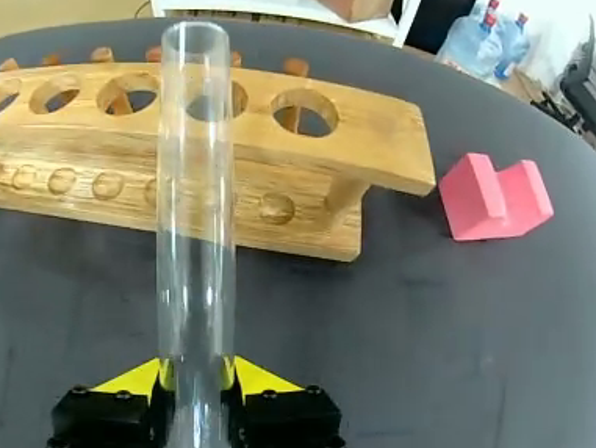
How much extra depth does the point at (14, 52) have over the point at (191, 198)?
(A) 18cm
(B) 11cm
B
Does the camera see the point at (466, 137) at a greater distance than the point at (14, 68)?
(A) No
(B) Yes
B
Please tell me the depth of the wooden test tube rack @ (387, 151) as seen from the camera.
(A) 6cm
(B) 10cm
B
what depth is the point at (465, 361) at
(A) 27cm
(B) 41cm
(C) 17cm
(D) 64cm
C
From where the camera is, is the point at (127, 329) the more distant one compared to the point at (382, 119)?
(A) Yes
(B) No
A
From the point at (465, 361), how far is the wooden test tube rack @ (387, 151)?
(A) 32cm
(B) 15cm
B
